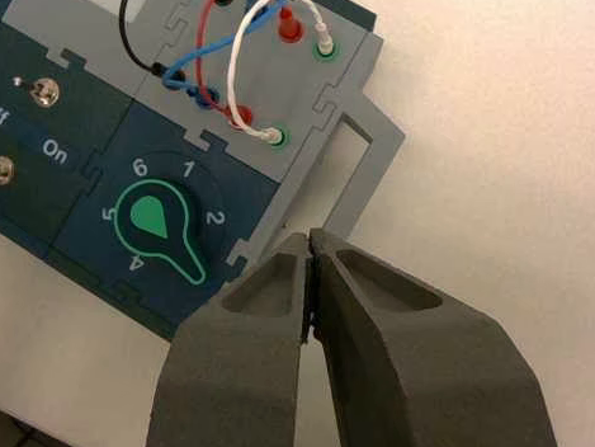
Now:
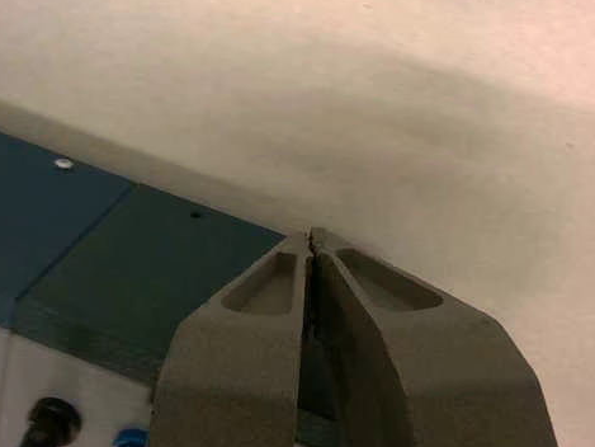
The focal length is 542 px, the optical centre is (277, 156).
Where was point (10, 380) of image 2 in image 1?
[138, 80]
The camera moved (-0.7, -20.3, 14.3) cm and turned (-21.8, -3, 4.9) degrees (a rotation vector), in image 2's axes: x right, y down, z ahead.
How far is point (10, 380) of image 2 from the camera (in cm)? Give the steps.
In image 1: (138, 80)
Lens distortion: small
With the camera's turn undone = (138, 80) rotated by (21.8, 3, -4.9) degrees = (135, -138)
Parallax in y = -138 − 380 = -518 px
Pixels from centre = -138 − 156 = -294 px
Depth = (focal length × move down − pixels from centre × move ahead) / parallax = (542 × (-20.3) − (-294) × 14.3) / (-518) = (-11002.6 − (-4204.2)) / (-518) = -6798.4 / (-518) = 13.1 cm
